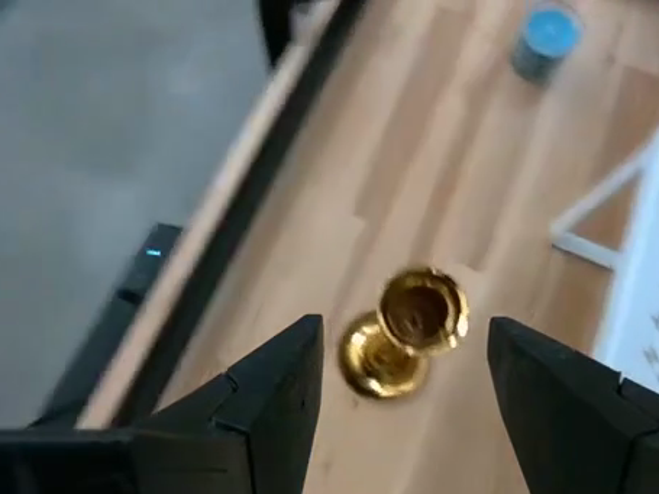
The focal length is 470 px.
Lining my fingers up with the brass holder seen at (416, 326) takes a sideways move of 0.007 m right.
Judging by the wrist camera, the tool tip reaches alignment with the blue candle jar by moving up.
To reach the blue candle jar, the hand has to go right.
Counting only the direction the gripper points, the brass holder is ahead of the jaw tips by 0.057 m.
The forward offset of the blue candle jar from the gripper's fingertips along the tool axis is 0.341 m.
